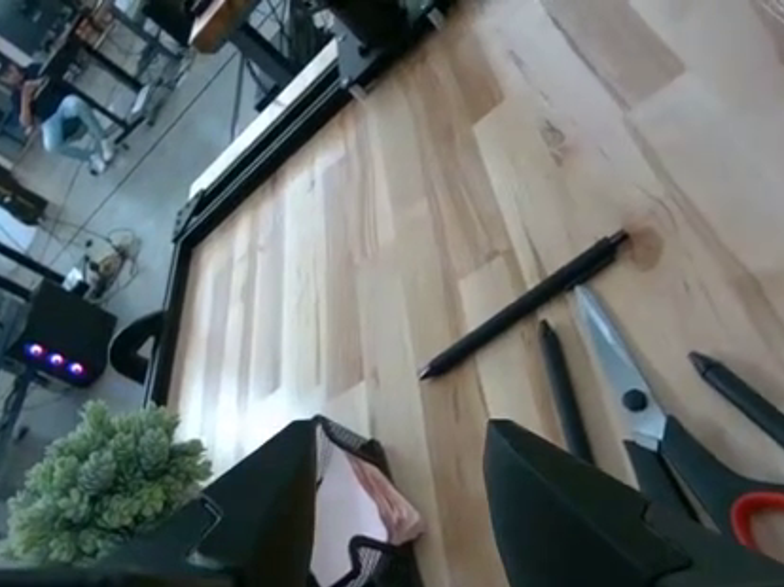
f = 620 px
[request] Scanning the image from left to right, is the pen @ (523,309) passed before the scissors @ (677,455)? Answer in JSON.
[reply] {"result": "yes"}
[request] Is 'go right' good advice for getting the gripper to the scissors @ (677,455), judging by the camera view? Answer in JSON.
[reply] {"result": "yes"}
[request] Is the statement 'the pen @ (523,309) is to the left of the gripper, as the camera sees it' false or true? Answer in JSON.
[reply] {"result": "false"}
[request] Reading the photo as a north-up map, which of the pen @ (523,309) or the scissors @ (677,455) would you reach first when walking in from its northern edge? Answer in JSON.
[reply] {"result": "the pen"}
